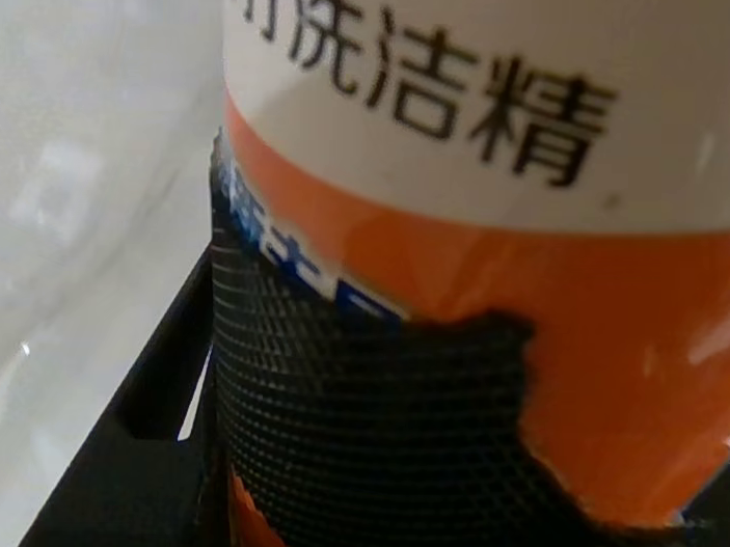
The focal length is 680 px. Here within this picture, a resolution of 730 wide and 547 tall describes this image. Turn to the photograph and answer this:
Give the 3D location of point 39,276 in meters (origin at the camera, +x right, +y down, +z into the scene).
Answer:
(-0.201, 0.002, 0.406)

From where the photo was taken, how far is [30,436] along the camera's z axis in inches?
16.68

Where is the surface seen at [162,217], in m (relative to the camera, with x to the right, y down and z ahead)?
(-0.131, -0.036, 0.430)

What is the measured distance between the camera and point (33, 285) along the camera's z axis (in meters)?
0.41

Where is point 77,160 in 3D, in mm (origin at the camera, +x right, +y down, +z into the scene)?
(-175, -69, 400)

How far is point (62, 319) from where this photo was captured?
0.42m

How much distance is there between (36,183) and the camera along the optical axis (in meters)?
0.39

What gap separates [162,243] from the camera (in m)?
0.43

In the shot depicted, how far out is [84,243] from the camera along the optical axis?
41.3 centimetres

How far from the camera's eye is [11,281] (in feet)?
1.31

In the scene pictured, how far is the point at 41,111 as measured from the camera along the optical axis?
0.39 m

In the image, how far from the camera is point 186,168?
1.411 feet
